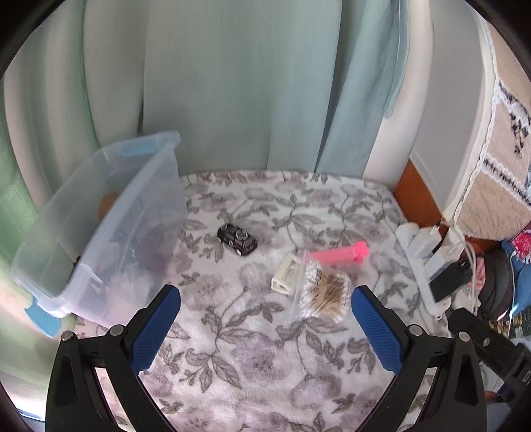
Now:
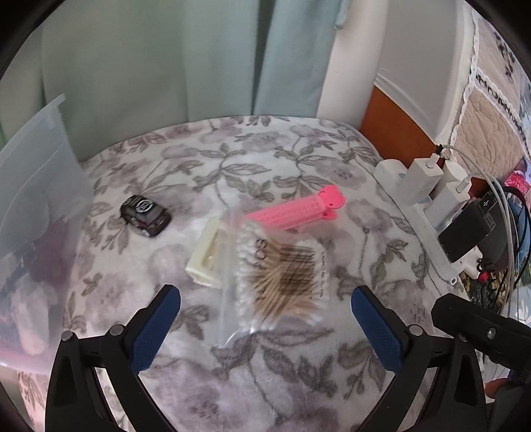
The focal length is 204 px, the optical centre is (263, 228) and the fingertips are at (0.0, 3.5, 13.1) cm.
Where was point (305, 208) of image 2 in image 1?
[343, 254]
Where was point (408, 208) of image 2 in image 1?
[413, 261]
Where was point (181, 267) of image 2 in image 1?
[263, 278]
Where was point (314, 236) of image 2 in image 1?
[346, 271]
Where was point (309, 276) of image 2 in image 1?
[340, 293]
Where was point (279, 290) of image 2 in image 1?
[324, 297]
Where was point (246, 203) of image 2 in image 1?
[307, 244]
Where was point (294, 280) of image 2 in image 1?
[332, 294]
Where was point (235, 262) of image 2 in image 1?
[303, 280]
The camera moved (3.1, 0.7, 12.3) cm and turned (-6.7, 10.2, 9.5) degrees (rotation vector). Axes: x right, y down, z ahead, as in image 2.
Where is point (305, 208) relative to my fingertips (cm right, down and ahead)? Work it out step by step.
Same point in image 1: (343, 254)
Lens distortion: too large to triangulate
Estimated depth ≈ 18.9 cm
Right of the camera = (x − centre x) × depth ÷ focal length = (305 − 263) × 18.9 ÷ 204 = 3.9 cm
Down from the camera = (y − centre y) × depth ÷ focal length = (208 − 228) × 18.9 ÷ 204 = -1.9 cm
Offset = (right, down, depth) − fingertips = (3.9, -1.9, 18.9) − (0.0, 3.5, 13.1) = (3.9, -5.4, 5.8) cm
Is that point where the fingertips would close? no
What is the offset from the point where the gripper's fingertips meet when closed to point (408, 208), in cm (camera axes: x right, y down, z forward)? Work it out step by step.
Same point in image 1: (413, 261)
Lens distortion: too large to triangulate
Estimated depth ≈ 21.0 cm
Right of the camera ≈ 18.2 cm
Down from the camera ≈ -2.5 cm
Offset = (right, down, depth) − fingertips = (18.2, -2.5, 21.0) − (0.0, 3.5, 13.1) = (18.2, -6.0, 7.9) cm
Is that point where the fingertips would close? no
